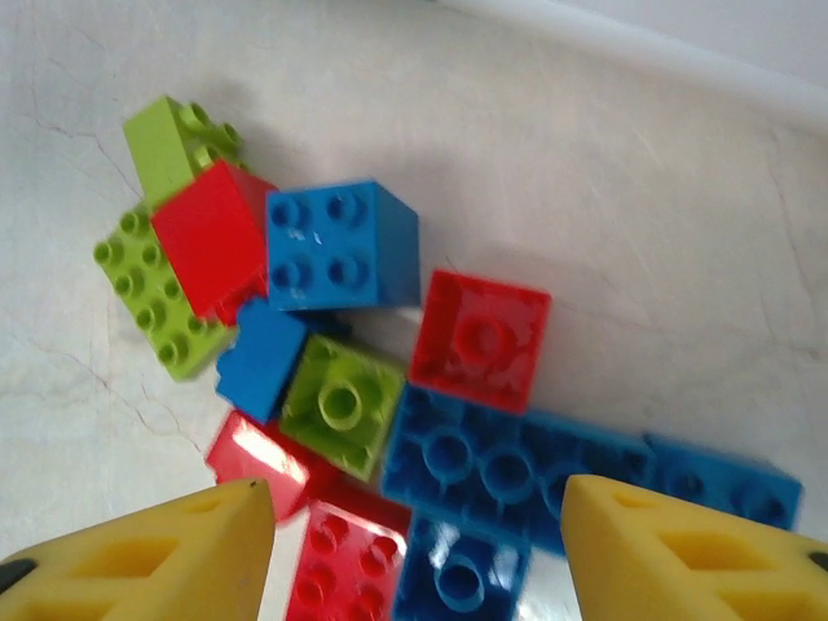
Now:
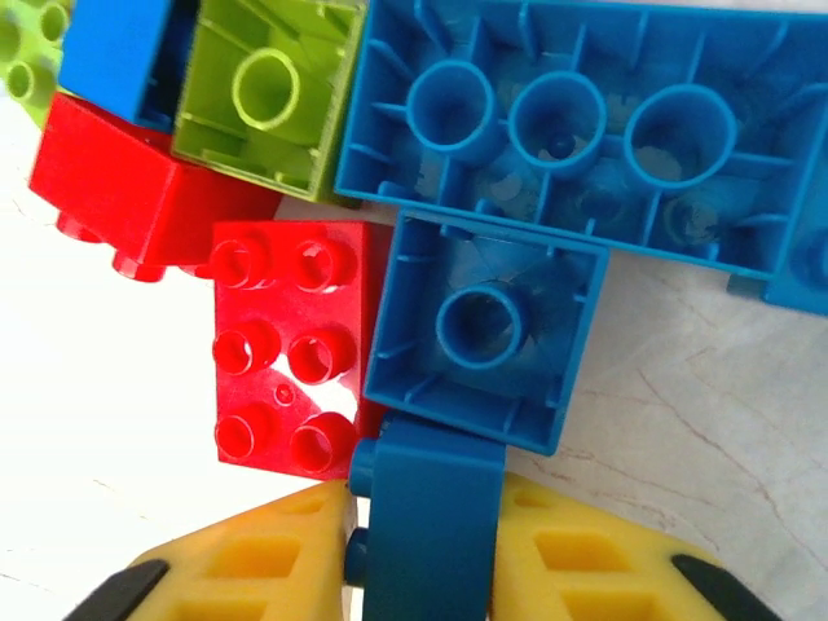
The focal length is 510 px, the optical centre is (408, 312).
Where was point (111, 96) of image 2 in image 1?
[249, 407]
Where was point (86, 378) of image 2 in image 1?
hidden
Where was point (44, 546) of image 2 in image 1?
out of view
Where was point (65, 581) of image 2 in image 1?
out of view
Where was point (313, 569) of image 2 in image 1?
on the gripper
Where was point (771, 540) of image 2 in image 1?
out of view
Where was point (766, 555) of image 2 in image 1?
out of view
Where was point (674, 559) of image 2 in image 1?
on the gripper
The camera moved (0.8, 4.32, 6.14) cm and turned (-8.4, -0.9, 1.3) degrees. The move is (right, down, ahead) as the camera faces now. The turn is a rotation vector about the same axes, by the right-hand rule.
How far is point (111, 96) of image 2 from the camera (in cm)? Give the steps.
In image 1: (249, 407)
Lens distortion: small
With the camera's turn undone = (249, 407) rotated by (8.4, 0.9, -1.3) degrees = (262, 334)
Disparity in y = 334 − 96 = 238 px
Pixels from centre = 334 − 312 = 22 px
Depth = (focal length × move down − pixels from centre × move ahead) ÷ disparity = (510 × 4.32 − 22 × 6.14) ÷ 238 = (2203.2 − 135.08) ÷ 238 = 2068.12 ÷ 238 = 8.7 cm
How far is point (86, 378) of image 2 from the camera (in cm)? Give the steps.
In image 1: hidden, so can't triangulate
Depth by eye ≈ 13.7 cm
